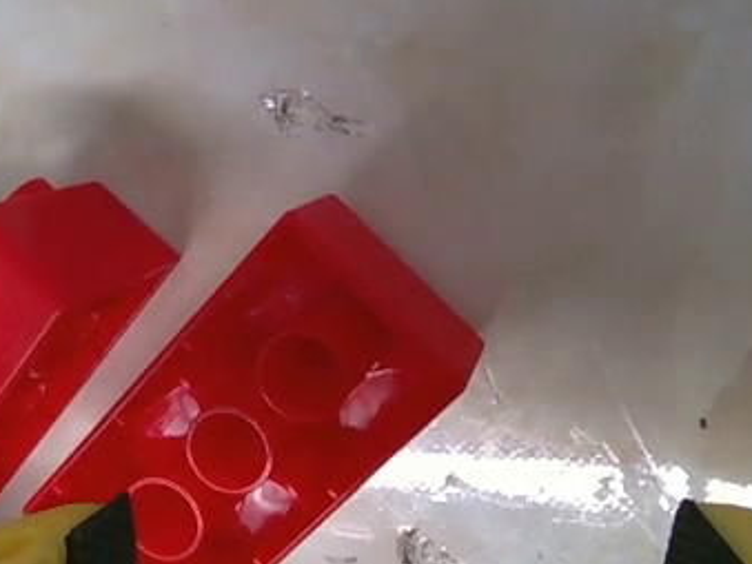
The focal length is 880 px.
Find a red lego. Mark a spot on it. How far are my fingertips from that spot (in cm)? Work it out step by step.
Where the fingertips would meet: pixel (398, 548), depth ≈ 9.3 cm
Red lego: pixel (320, 354), depth ≈ 11.4 cm
Ahead = object depth - fingertip depth = 11.4 - 9.3 = 2.1 cm
Right of the fingertips ≈ -1.0 cm
Down from the fingertips ≈ -1.8 cm
Straight-line distance = √(ahead² + right² + down²) = √(2.1² + (-1.0)² + (-1.8)²) = 2.9 cm
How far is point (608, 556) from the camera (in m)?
0.131
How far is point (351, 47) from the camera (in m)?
0.128
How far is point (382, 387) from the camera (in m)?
0.112
